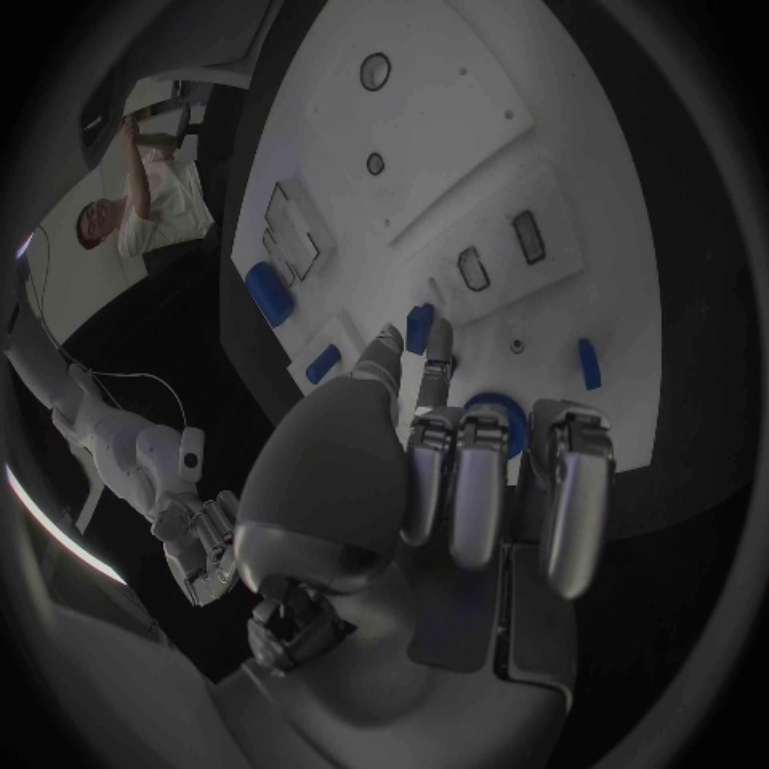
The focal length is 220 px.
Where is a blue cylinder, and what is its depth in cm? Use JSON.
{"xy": [263, 284], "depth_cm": 20.6}
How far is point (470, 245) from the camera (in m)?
0.114
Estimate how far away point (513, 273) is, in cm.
10.8
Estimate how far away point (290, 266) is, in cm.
18.7
